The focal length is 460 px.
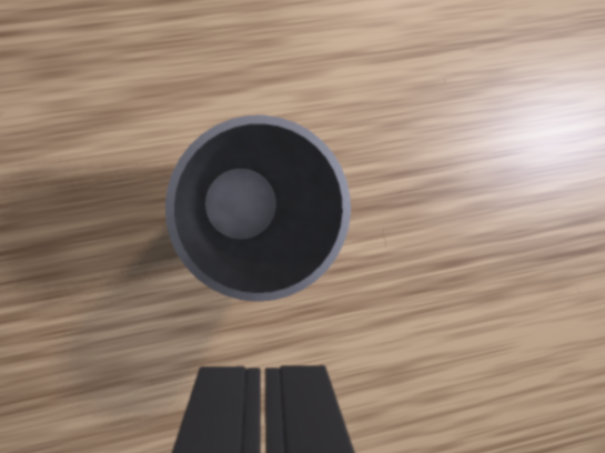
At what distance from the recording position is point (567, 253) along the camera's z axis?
1.010 ft

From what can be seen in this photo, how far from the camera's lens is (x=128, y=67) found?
0.246 m

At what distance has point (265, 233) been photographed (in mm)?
254

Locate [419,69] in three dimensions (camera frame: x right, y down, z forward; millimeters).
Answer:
(70, -95, 279)

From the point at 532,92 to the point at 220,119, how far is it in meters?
0.196

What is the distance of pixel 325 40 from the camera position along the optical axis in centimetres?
26.7

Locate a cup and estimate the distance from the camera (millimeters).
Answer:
[258,208], 261 millimeters

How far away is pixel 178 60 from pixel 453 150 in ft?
0.566

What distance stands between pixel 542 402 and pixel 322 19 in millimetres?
280

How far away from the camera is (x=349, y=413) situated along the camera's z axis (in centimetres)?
28.5

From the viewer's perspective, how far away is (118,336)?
0.254 metres

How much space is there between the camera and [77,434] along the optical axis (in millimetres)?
253

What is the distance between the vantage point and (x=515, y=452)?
0.310m

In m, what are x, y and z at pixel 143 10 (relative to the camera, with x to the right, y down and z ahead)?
(-0.088, -0.119, 0.245)

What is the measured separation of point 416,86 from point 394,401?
19.4cm
